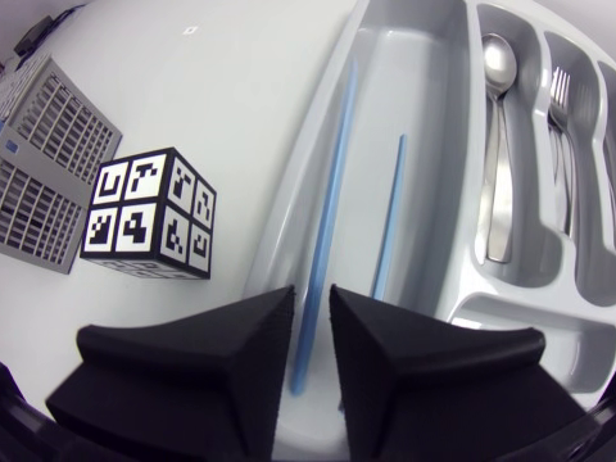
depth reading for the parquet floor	not in view
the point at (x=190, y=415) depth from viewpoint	0.04 m
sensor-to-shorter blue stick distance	0.17 m
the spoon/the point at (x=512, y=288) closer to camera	the point at (x=512, y=288)
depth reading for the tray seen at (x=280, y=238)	0.13 m
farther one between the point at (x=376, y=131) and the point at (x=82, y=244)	the point at (x=376, y=131)
